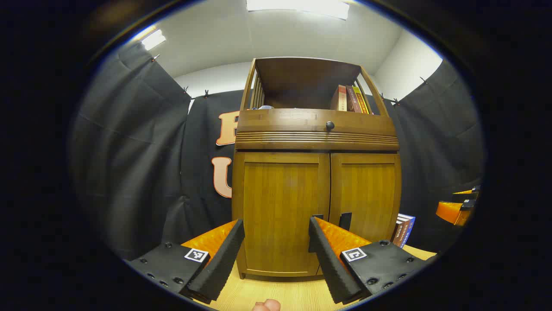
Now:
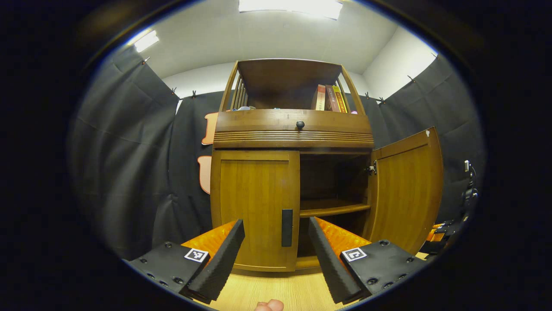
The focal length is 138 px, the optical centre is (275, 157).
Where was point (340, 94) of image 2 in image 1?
[361, 95]
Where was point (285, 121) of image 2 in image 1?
[313, 121]
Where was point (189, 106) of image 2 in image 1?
[202, 106]
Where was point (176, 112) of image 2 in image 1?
[188, 111]
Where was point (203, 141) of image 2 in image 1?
[218, 142]
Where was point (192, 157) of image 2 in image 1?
[206, 158]
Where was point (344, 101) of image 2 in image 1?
[365, 102]
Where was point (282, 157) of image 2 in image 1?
[311, 160]
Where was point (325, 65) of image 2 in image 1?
[344, 65]
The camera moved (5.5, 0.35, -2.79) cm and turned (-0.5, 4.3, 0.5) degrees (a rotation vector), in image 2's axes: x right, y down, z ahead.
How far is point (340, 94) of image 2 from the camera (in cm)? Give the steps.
In image 1: (361, 95)
Lens distortion: too large to triangulate
Depth by eye ≈ 62.9 cm
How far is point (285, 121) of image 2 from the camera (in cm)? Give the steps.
In image 1: (313, 121)
Lens distortion: too large to triangulate
Depth by eye ≈ 45.5 cm
